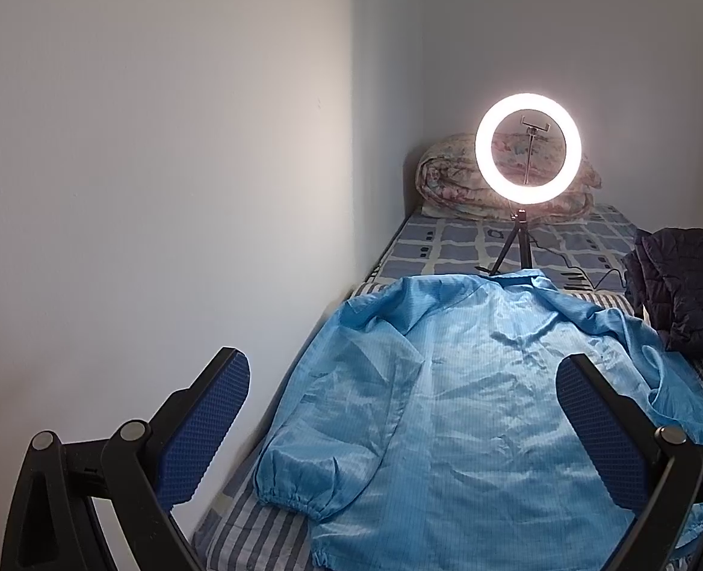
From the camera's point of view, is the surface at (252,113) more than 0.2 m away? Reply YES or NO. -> YES
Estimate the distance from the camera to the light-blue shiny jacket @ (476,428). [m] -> about 0.502 m
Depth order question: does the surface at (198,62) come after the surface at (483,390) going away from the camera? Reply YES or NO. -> NO
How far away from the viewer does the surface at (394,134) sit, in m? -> about 1.181 m
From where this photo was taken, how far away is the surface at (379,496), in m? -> about 0.411 m
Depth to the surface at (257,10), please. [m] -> about 0.392 m
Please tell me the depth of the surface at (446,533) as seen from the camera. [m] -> about 0.358 m
